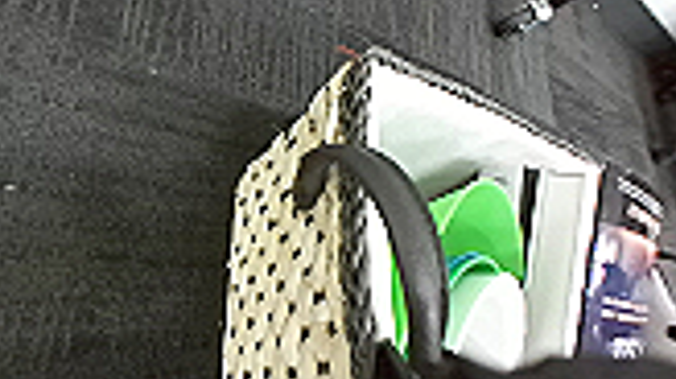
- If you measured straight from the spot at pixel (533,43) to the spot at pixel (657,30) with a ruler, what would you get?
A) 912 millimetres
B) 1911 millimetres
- A
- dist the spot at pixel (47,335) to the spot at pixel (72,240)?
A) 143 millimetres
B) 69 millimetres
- B
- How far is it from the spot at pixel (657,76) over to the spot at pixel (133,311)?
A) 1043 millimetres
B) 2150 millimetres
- B
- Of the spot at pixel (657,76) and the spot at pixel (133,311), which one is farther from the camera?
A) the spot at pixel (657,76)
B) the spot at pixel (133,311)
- A
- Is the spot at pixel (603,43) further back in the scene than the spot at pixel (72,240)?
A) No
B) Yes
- B
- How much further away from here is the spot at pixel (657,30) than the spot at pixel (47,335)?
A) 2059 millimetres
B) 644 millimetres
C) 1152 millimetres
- C
